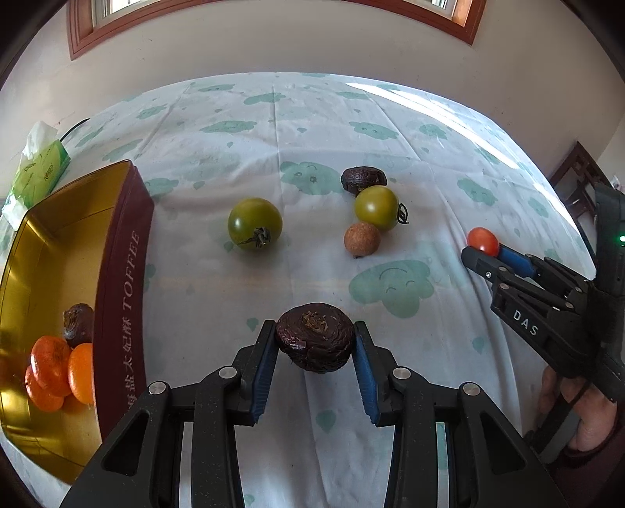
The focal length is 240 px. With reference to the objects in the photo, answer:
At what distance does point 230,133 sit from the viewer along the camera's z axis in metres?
0.24

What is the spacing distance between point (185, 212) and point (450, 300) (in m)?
0.23

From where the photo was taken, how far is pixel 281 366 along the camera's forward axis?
130 millimetres

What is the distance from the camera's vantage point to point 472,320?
15.6 cm

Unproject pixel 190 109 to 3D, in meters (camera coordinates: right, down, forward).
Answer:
(-0.188, -0.236, 0.274)

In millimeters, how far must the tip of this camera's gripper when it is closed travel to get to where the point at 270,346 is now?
36

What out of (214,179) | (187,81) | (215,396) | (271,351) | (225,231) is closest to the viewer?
(215,396)

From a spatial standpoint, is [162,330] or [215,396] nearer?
[215,396]

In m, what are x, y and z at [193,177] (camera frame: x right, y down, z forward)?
(-0.114, -0.083, 0.197)

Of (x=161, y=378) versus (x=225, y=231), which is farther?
(x=225, y=231)

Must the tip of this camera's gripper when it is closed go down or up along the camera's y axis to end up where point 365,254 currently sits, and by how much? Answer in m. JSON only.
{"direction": "up", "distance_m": 0.042}

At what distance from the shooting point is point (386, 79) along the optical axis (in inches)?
26.39

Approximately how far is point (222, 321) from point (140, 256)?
0.269 ft

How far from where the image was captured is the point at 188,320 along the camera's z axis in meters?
0.14

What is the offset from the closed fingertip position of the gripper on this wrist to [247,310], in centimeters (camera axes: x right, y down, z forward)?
(-4.1, -0.6, 1.4)

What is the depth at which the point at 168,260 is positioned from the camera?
0.508 feet

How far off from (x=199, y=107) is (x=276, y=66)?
536 mm

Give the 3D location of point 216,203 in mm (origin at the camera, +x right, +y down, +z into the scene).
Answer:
(-81, -51, 184)

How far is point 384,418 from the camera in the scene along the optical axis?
0.06 meters

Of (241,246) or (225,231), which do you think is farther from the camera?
(225,231)

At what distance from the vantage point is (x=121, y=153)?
0.22 meters

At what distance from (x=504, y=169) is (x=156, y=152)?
0.53 m

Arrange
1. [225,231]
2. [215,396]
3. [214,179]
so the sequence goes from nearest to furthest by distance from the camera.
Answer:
[215,396] < [225,231] < [214,179]

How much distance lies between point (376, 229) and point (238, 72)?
81.3 cm

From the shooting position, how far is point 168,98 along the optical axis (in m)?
0.30

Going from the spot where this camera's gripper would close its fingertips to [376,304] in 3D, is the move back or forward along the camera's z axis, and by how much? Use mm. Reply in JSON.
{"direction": "forward", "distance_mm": 26}

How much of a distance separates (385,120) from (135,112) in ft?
1.43
